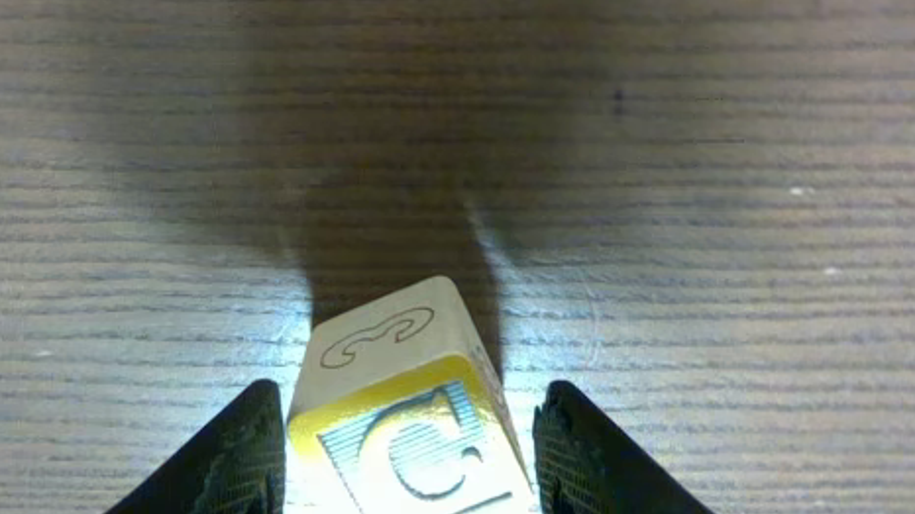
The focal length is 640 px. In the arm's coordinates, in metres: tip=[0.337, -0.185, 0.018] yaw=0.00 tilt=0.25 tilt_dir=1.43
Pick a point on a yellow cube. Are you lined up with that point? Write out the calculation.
Yellow cube: pixel (397, 424)
Where the gripper would land: (399, 419)
Offset right in the picture ≈ 0.000 m
Offset up in the picture ≈ 0.002 m
Picture right, in the arm's axes = (cos(yaw), sin(yaw)) = (cos(0.00), sin(0.00)) = (1.000, 0.000)
Picture up, in the arm's axes = (-sin(yaw), cos(yaw)) = (0.000, 1.000)
Move = offset right × picture right + offset up × picture up = 0.000 × (1.000, 0.000) + 0.002 × (0.000, 1.000) = (0.000, 0.002) m
Goal = tip + move = (0.337, -0.185) + (0.000, 0.002) = (0.337, -0.183) m
Distance to move = √(0.000² + 0.002²) = 0.002 m
Lined up (within 0.02 m)? 0.002 < 0.02, so yes
